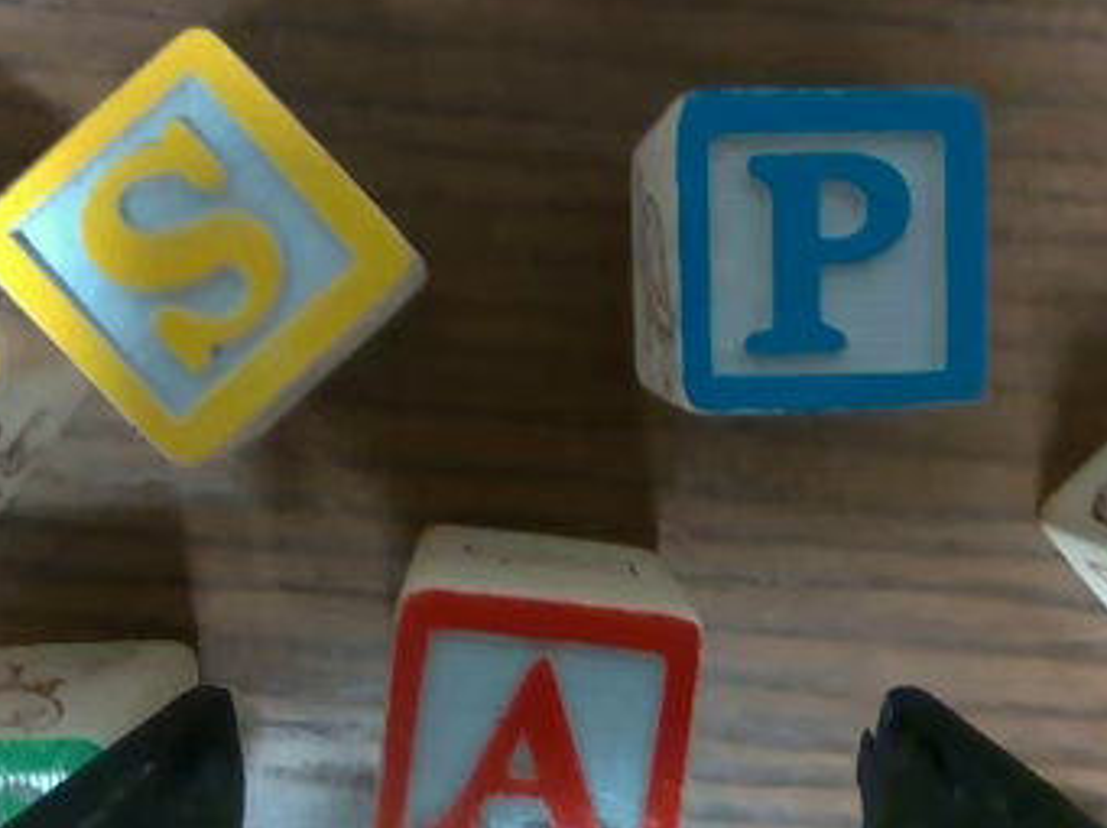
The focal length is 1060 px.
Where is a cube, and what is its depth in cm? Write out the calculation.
Pixel: (809, 186)
Edge pixels: (807, 93), (813, 412)
Size in the image = √((813 - 807)² + (412 - 93)²) = 319 px
True size ≈ 3.0 cm
Depth = focal length × true size / size in the image = 1060 × 3.0 / 319 = 10.0 cm
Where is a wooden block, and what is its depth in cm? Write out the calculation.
Pixel: (543, 696)
Edge pixels: (391, 701), (691, 734)
Size in the image = √((691 - 391)² + (734 - 701)²) = 302 px
True size ≈ 2.9 cm
Depth = focal length × true size / size in the image = 1060 × 2.9 / 302 = 10.2 cm
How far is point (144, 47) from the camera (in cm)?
12.4
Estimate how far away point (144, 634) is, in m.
0.13
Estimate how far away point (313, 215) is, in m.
0.10
